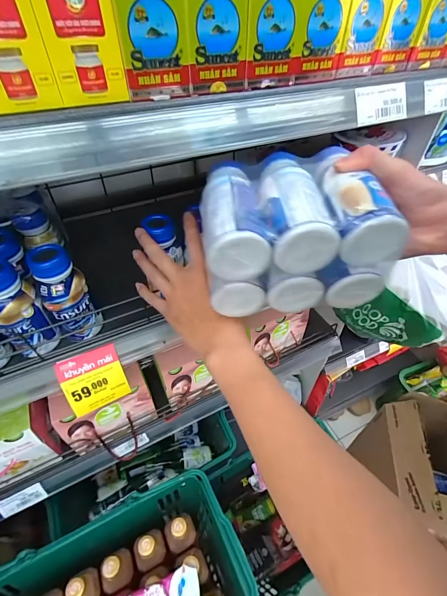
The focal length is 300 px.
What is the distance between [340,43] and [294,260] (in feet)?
0.759

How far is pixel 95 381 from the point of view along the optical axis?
0.427 m

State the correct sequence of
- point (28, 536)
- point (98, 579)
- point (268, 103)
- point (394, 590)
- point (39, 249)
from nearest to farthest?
point (394, 590) < point (268, 103) < point (39, 249) < point (98, 579) < point (28, 536)

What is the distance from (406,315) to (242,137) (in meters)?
0.503

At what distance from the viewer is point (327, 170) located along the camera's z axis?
298 mm

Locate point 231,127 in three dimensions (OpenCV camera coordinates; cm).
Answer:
(0.8, -16.5, 29.3)

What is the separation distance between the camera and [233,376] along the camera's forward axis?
29.3 cm

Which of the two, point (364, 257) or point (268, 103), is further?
point (268, 103)

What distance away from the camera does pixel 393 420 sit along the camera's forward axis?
0.660 m

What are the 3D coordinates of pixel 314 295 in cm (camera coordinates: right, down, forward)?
(9.2, -0.3, 30.3)

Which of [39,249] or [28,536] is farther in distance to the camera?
[28,536]

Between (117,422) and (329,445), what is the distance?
1.579 ft

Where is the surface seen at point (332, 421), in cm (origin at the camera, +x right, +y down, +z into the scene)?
(45.1, 51.3, 125.4)

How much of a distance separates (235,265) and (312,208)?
0.081 meters

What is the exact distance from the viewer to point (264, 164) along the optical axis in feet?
1.050

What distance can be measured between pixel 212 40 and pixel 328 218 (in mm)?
179

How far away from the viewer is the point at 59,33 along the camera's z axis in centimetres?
21.9

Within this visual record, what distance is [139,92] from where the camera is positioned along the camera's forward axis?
260 mm

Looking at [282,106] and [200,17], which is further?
[282,106]

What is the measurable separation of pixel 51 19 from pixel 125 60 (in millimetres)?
52

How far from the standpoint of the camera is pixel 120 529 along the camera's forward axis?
1.952ft

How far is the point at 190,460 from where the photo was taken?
909 mm

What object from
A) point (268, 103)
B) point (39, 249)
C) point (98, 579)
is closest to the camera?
point (268, 103)
